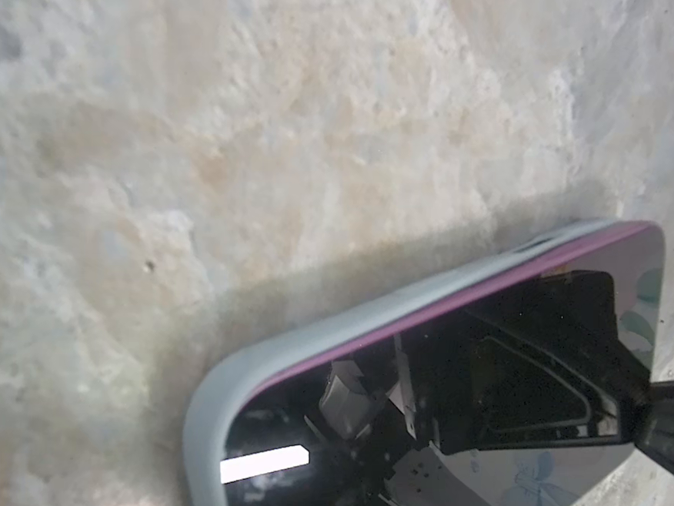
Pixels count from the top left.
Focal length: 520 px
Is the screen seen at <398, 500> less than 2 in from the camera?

No.

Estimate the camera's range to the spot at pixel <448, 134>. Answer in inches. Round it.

About 5 in.

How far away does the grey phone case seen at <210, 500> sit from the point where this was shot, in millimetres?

About 77 mm.

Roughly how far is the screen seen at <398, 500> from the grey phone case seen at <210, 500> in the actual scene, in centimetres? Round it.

About 4 cm.

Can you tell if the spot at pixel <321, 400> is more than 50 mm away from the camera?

Yes.

